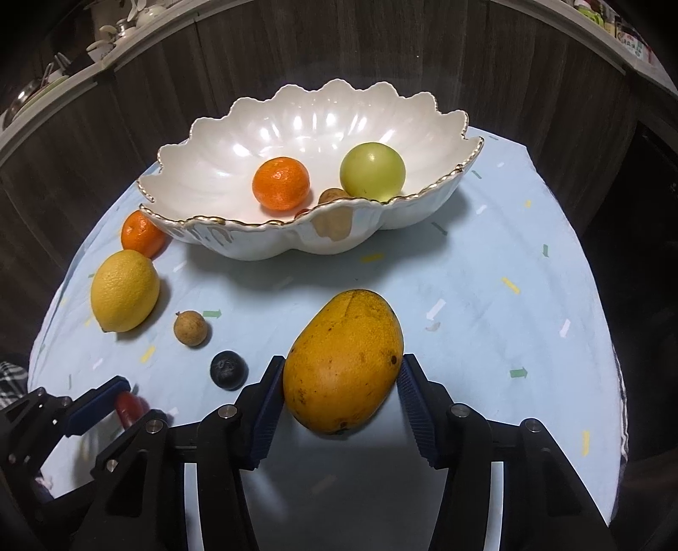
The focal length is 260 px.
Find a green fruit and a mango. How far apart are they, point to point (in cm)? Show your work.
Green fruit: at (373, 169), depth ~ 16.1 cm
Mango: at (342, 366), depth ~ 9.9 cm
Difference in the image plane ~ 11.3 cm
Depth difference = 16.1 - 9.9 = 6.2 cm
Straight-line distance = sqrt(difference in the image plane**2 + depth difference**2) = sqrt(11.3**2 + 6.2**2) = 12.9 cm
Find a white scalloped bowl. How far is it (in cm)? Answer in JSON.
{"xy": [201, 198], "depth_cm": 20.8}
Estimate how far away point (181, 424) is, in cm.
11.5
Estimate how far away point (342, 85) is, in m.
0.25
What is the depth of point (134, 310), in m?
0.14
